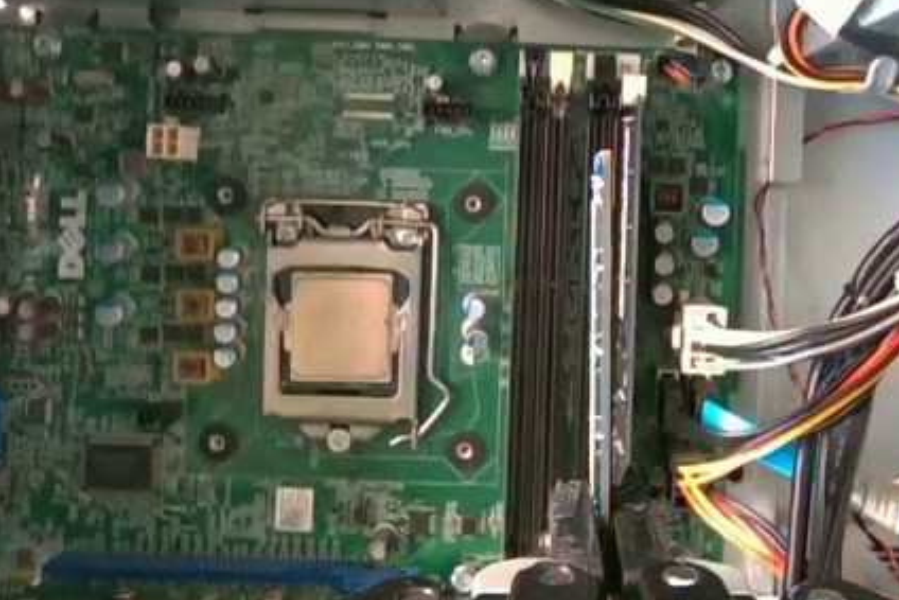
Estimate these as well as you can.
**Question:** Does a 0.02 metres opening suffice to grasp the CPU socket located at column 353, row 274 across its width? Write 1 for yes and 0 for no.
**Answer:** 0

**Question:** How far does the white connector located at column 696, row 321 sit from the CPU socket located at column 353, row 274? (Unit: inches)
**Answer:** Roughly 4.0 inches in a straight line.

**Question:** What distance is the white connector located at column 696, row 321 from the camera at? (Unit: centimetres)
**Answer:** About 23.5 centimetres from the camera.

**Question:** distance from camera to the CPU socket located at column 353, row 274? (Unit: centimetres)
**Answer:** I'd say 25.3 centimetres.

